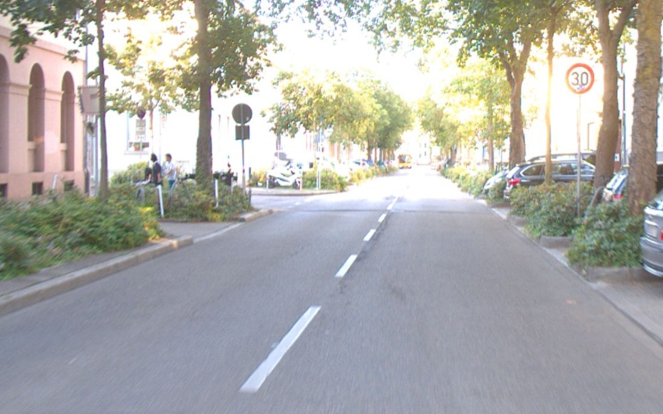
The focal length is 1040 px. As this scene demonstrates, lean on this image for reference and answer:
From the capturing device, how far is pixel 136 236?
17329mm

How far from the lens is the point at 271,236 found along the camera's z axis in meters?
22.0

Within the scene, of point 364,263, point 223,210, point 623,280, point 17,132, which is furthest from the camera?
point 17,132

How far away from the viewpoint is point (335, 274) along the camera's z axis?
14.5 meters

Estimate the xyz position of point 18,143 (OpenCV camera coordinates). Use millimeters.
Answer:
(-8630, -1722, 29929)

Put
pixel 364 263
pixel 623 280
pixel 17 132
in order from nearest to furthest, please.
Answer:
pixel 623 280, pixel 364 263, pixel 17 132

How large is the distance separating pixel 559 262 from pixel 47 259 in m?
7.76

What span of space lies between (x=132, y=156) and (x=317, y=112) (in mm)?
9553

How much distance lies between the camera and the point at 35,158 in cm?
3195

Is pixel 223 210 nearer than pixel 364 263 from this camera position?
No

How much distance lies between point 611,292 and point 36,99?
76.1 feet

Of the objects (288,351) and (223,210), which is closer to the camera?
(288,351)

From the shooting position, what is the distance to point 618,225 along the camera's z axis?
13800 mm

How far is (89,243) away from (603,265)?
7.82m

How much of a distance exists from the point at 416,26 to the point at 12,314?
29304 millimetres

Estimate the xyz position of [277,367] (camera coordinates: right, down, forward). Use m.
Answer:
(-0.41, 1.16, 8.01)

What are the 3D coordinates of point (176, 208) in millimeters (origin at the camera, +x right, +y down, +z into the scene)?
(-3733, 31, 25811)

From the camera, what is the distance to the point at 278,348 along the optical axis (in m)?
8.75

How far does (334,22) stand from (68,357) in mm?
22399

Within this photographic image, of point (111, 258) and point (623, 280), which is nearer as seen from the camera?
point (623, 280)

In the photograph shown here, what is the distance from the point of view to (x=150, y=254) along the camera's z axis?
56.7ft

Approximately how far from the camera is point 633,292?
12.3 metres

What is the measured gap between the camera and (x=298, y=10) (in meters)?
30.9
